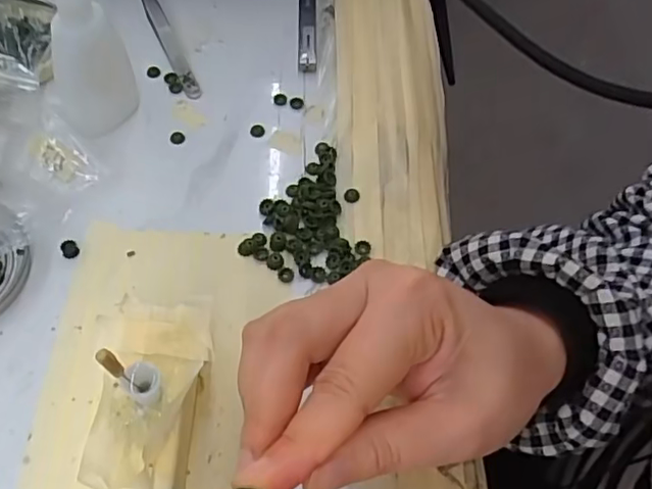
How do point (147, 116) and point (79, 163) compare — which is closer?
point (79, 163)

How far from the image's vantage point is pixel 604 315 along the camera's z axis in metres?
0.244

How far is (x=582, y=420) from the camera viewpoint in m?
0.248

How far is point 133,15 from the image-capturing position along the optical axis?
0.395 m

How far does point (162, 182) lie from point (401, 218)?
5.23 inches

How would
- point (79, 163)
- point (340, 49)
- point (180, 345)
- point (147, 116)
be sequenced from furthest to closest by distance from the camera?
point (340, 49)
point (147, 116)
point (79, 163)
point (180, 345)

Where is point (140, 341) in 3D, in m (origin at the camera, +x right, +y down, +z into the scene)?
(-0.078, 0.040, 0.230)

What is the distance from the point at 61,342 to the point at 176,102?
0.165m

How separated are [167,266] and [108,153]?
0.264ft

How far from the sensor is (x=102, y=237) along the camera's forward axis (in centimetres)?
29.4

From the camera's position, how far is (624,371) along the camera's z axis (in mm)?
242

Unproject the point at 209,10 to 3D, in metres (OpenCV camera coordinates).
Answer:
(-0.080, -0.156, 0.402)

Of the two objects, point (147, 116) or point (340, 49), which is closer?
point (147, 116)

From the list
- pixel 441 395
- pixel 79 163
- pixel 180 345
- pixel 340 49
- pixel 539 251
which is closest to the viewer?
pixel 441 395

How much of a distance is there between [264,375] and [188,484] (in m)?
0.090

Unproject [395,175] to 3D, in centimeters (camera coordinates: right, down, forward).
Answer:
(3.7, -3.7, 33.3)

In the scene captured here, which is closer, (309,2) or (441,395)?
(441,395)

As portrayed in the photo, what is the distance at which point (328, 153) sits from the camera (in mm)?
335

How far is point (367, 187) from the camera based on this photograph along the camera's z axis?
1.069 ft

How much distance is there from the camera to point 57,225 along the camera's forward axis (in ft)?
0.953

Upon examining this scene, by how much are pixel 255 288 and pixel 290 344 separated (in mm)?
116

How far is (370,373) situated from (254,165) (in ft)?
0.610

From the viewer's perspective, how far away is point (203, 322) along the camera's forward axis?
0.784 feet
